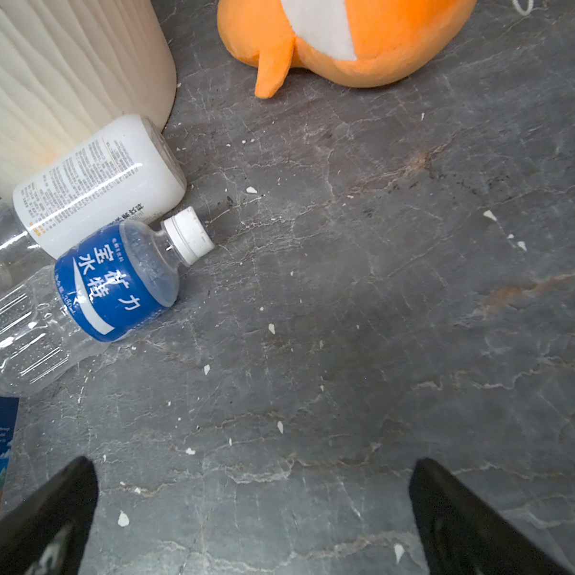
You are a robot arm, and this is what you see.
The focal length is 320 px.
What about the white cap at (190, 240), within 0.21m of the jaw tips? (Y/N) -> Y
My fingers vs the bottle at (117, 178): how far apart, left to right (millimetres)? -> left: 86mm
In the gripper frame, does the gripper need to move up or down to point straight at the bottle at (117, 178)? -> up
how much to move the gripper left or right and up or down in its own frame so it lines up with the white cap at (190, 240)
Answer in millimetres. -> left: 38mm, then up: 21mm
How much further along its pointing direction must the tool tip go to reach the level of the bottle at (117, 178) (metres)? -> 0.157m
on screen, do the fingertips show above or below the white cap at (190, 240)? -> below
